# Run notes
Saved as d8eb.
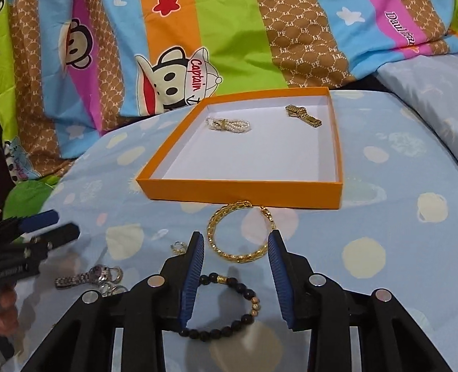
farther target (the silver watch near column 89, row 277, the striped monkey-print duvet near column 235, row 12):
The striped monkey-print duvet.
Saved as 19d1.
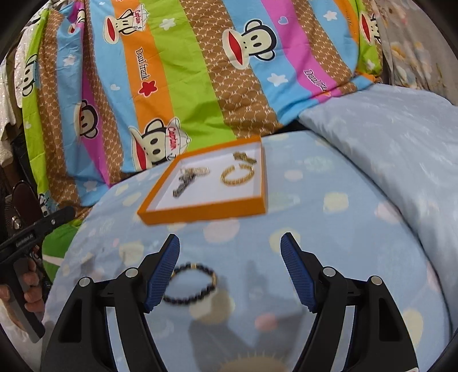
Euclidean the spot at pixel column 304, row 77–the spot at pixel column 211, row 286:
63 centimetres.
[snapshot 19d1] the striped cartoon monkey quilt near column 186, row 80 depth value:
49 centimetres.
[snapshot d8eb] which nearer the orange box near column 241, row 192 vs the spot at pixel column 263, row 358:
The spot at pixel column 263, row 358.
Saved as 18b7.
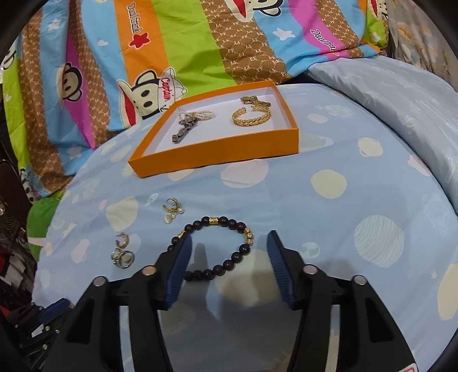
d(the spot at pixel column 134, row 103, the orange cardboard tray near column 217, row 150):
40 centimetres.
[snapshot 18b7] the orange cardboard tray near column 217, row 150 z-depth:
18 centimetres.
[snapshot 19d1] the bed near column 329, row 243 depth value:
16 centimetres.
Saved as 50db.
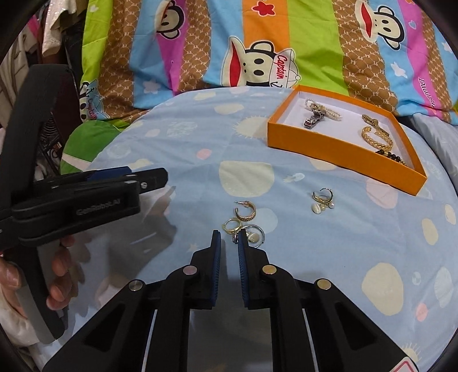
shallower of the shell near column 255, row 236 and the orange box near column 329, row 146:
The shell.
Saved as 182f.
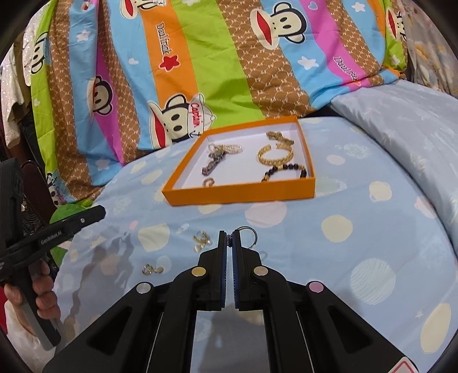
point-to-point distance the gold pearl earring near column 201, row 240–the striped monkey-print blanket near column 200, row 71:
50 centimetres.
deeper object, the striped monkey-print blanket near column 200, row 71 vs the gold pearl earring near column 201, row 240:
The striped monkey-print blanket.
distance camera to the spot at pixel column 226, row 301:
14 centimetres.
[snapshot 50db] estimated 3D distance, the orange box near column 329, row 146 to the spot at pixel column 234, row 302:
17 centimetres.
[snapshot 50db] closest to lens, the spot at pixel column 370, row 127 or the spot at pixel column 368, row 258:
The spot at pixel column 368, row 258.
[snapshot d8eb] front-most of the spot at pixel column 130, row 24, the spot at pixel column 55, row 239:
The spot at pixel column 55, row 239.
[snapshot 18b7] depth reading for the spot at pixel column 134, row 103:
41 centimetres.
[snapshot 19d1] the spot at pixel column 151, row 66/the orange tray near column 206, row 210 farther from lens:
The spot at pixel column 151, row 66.
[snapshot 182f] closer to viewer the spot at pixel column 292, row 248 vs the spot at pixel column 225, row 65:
The spot at pixel column 292, row 248.
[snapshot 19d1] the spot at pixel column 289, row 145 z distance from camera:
35 centimetres.
